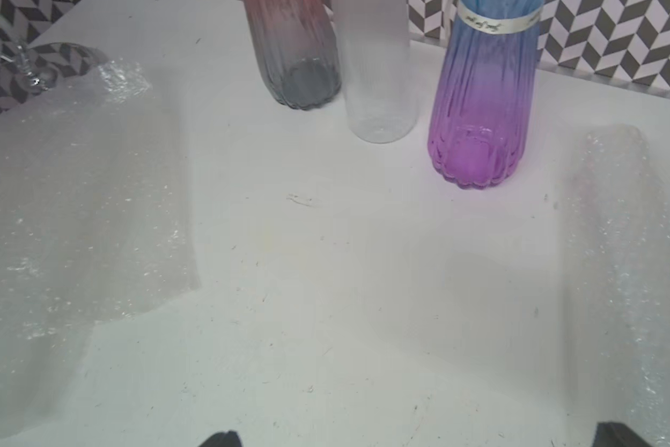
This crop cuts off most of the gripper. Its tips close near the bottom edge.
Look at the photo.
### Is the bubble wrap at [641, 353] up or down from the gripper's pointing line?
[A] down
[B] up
[A]

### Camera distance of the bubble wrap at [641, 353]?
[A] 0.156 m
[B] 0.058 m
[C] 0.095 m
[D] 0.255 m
[D]

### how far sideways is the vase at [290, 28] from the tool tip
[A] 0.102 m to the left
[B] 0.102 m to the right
[A]

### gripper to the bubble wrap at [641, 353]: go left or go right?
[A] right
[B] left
[A]

